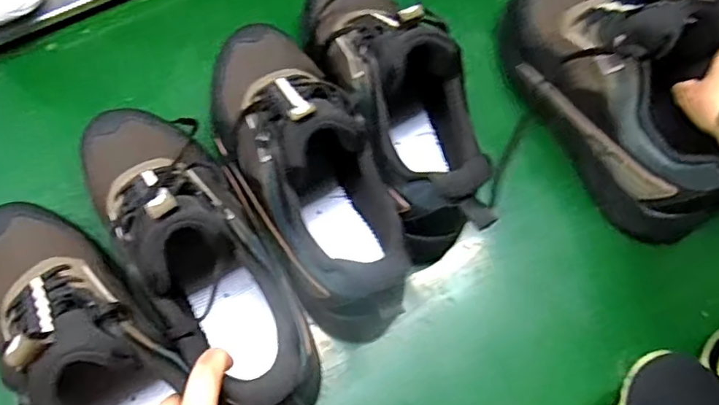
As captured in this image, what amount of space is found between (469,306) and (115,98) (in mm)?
383

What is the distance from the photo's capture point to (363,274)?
1.182 feet

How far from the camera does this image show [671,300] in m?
0.496

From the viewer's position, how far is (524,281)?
1.595 ft

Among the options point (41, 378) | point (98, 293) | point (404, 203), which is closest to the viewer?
point (41, 378)

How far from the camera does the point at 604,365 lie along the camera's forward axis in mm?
468

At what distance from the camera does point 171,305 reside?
1.114 ft

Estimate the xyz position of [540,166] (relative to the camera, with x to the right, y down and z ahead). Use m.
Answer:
(0.162, -0.032, 0.516)

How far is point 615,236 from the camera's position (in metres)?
0.505

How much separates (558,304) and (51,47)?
1.763 ft

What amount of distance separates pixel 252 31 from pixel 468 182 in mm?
246

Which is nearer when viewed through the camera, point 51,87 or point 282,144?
point 282,144

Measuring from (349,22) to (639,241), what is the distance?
31.5 cm

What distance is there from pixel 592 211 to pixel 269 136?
31.2 centimetres

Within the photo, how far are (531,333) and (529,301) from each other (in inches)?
1.06

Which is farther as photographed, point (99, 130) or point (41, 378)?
point (99, 130)

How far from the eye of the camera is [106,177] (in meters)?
0.420

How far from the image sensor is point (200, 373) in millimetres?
318

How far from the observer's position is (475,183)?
1.267 feet

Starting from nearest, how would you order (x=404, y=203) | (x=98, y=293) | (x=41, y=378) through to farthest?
(x=41, y=378)
(x=98, y=293)
(x=404, y=203)

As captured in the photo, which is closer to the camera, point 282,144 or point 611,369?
point 282,144

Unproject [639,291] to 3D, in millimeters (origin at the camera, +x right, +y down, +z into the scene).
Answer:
(236, 76, 489)

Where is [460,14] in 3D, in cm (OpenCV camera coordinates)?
(10.5, -20.0, 59.7)
